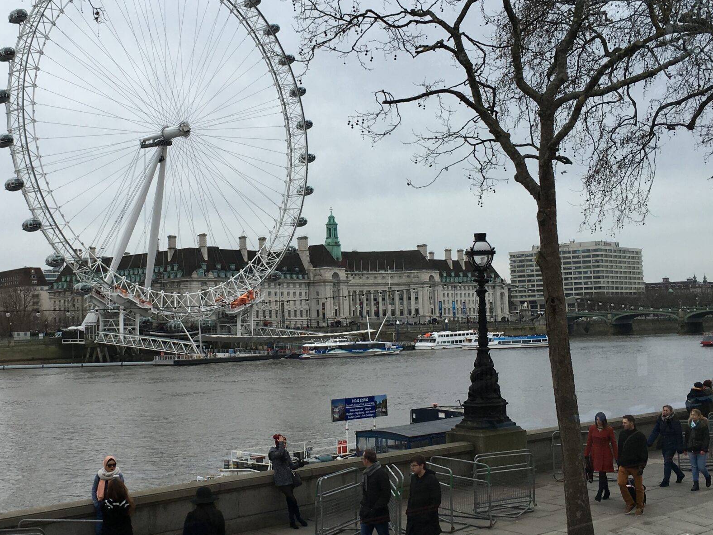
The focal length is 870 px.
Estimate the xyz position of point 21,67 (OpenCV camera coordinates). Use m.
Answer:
(-23.62, -14.16, 59.22)

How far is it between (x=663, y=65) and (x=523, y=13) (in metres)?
1.92

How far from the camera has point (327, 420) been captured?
39303 mm

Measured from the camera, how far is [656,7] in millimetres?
11710

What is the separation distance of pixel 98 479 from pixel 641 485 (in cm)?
747

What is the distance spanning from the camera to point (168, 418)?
4273 centimetres

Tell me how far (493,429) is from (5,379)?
7107 centimetres

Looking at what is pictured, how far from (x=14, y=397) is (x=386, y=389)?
2465cm

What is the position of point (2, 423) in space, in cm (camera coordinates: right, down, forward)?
(-1756, 777, 4208)

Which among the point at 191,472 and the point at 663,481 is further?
the point at 191,472

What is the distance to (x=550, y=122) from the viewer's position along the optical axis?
33.4ft

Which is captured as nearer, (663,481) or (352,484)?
(352,484)

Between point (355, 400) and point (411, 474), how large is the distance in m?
7.43

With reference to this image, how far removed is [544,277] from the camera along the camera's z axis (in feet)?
34.6

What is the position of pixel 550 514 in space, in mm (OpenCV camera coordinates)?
(2689, 3454, 12713)

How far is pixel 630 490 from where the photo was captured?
42.1 ft

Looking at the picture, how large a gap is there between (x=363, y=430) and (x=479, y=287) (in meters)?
3.62

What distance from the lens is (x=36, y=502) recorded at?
23472 millimetres

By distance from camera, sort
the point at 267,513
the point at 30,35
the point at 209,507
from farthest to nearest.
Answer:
the point at 30,35
the point at 267,513
the point at 209,507

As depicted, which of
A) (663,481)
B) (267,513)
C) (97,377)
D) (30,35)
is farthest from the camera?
(97,377)

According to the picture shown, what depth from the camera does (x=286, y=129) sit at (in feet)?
250

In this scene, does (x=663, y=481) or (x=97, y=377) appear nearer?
(x=663, y=481)

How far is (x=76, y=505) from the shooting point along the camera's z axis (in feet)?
31.4
